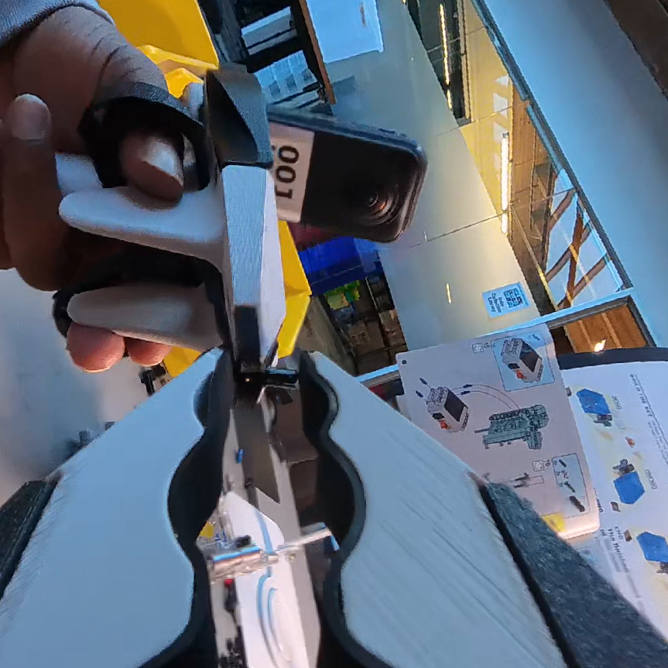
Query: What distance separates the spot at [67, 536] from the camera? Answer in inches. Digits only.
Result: 3.1
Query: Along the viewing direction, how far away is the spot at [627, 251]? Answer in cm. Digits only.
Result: 442.6
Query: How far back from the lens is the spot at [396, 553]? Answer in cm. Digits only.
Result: 8.1
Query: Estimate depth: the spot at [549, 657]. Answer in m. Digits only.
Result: 0.068
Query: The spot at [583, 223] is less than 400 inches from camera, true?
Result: yep
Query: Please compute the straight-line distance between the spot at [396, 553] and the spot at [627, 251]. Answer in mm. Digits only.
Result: 4757
